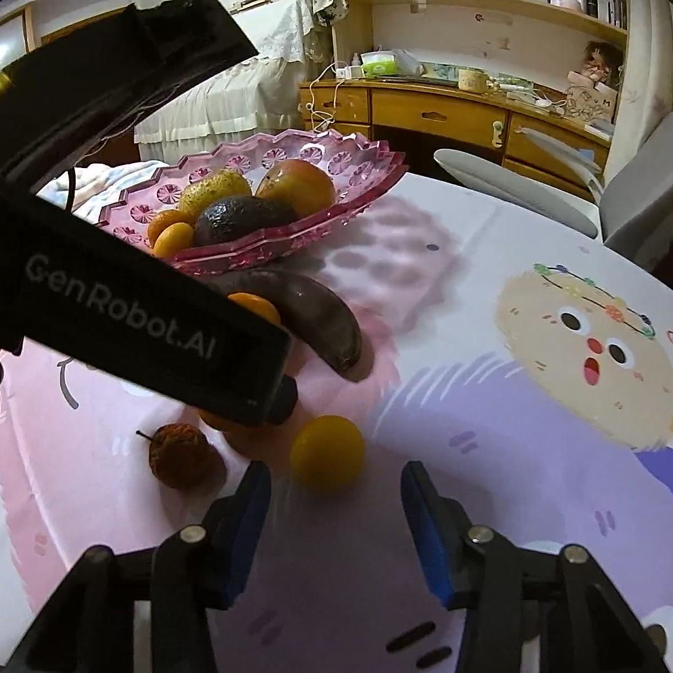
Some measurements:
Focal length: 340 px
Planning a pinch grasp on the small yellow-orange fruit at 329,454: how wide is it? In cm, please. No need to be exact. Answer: 3 cm
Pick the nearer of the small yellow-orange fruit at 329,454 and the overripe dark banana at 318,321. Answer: The small yellow-orange fruit
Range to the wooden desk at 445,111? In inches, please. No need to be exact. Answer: 31 in
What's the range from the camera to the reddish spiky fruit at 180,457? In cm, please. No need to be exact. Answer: 14 cm
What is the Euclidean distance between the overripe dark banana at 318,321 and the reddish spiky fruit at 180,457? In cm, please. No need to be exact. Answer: 10 cm
